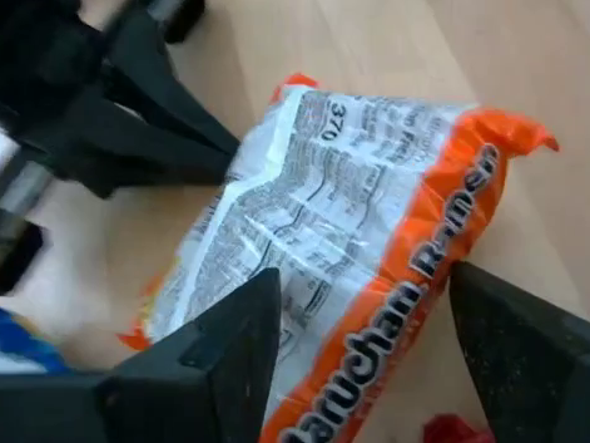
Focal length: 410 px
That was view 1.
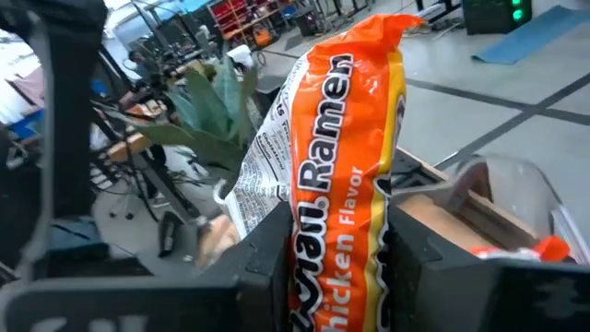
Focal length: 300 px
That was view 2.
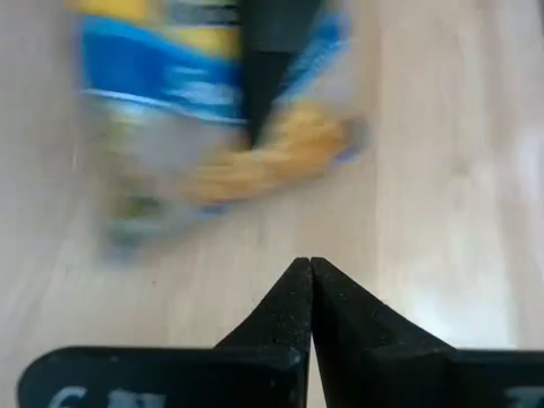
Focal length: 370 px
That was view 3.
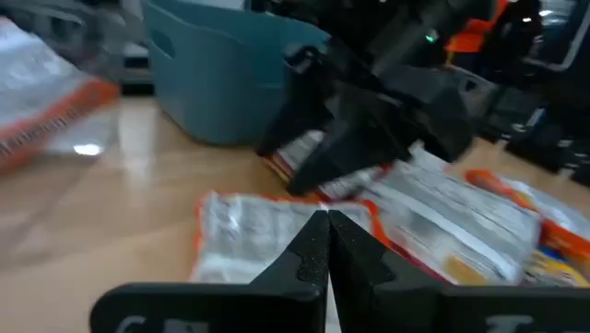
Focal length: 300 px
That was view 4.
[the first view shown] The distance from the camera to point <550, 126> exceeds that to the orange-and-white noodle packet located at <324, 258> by 0.025 m.
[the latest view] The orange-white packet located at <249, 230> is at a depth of 0.189 m.
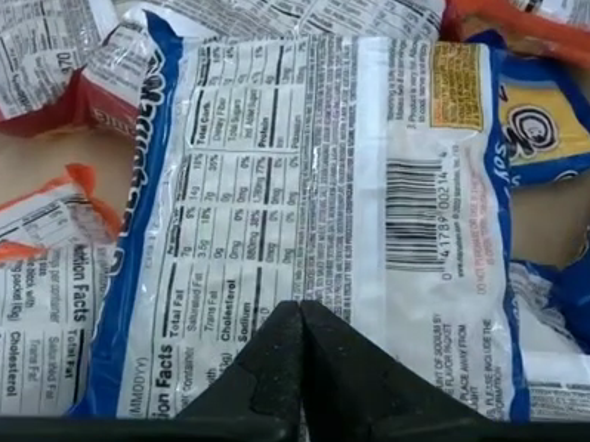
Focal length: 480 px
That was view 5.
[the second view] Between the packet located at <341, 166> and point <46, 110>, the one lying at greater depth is point <46, 110>.
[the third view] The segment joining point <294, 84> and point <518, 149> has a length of 0.218 m.
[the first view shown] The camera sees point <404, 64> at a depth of 0.174 m.
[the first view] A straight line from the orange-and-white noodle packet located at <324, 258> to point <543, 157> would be 0.091 m long.
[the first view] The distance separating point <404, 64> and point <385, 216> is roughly 0.095 m.
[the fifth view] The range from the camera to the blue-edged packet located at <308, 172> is 0.135 m.
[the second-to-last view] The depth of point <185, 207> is 0.242 m.
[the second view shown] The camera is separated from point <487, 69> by 1.997 m.
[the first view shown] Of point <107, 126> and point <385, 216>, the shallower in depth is point <385, 216>.
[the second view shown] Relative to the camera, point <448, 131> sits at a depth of 1.657 m.
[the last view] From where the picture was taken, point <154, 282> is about 0.123 m away.
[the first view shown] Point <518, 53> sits 0.156 m from the camera.
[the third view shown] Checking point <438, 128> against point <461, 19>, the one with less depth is point <438, 128>.
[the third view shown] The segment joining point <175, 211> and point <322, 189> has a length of 0.076 m.
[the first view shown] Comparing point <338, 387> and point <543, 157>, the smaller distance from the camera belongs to point <338, 387>.
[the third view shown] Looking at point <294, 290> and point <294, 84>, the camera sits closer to point <294, 290>.
